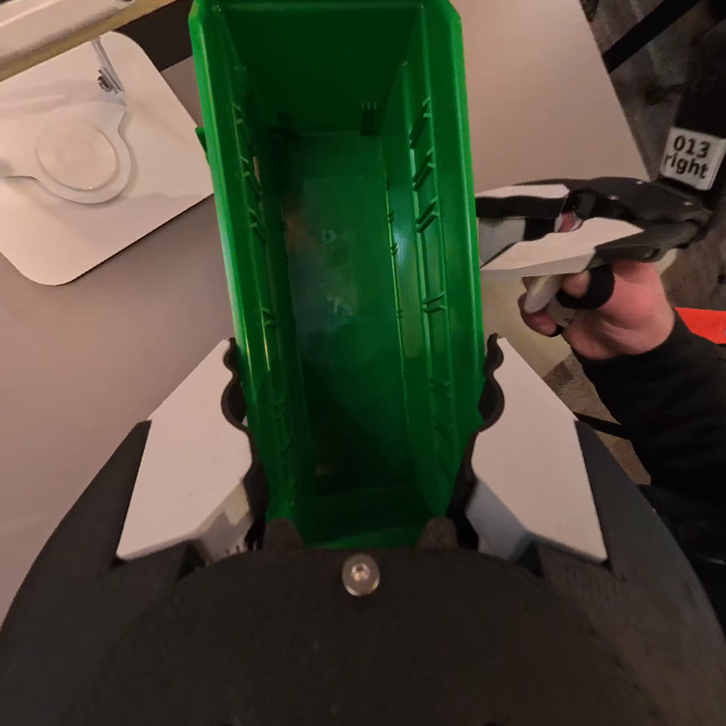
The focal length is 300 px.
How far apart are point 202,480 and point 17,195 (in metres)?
0.415

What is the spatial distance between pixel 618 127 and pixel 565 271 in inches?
19.25

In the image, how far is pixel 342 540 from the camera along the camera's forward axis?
0.605 feet

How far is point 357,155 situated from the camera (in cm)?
21.7

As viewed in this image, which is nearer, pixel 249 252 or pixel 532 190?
pixel 249 252

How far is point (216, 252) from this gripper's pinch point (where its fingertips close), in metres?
0.276

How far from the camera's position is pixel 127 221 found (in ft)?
1.038

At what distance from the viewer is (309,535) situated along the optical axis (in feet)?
0.618

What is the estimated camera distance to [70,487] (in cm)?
32.8

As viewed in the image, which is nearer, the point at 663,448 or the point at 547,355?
the point at 663,448

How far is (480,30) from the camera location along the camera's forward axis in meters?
0.395

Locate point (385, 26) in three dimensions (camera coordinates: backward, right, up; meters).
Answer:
(-0.153, 0.011, 0.169)

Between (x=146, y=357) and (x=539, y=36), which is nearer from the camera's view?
(x=146, y=357)

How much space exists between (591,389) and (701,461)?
157.6 cm

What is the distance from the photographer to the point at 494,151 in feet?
1.364

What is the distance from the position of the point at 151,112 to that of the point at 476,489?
0.447m

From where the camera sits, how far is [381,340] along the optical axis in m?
0.222

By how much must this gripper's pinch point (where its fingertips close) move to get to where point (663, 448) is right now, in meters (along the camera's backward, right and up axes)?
(-0.124, 0.271, -0.093)

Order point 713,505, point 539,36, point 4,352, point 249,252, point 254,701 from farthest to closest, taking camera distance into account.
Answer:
point 539,36
point 4,352
point 713,505
point 249,252
point 254,701

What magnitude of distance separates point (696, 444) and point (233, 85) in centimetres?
40.8

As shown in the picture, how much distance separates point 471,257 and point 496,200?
0.426ft

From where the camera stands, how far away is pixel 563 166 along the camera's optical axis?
1.457ft

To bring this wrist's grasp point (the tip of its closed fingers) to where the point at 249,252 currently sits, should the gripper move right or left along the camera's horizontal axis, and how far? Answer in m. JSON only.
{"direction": "left", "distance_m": 0.053}

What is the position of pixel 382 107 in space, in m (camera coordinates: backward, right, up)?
(-0.199, 0.013, 0.167)

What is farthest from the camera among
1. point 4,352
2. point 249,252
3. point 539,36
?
point 539,36

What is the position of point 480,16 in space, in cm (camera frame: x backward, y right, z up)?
(-39.3, 15.2, 44.7)

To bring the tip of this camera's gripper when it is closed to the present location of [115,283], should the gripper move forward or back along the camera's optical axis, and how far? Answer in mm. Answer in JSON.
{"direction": "forward", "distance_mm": 170}
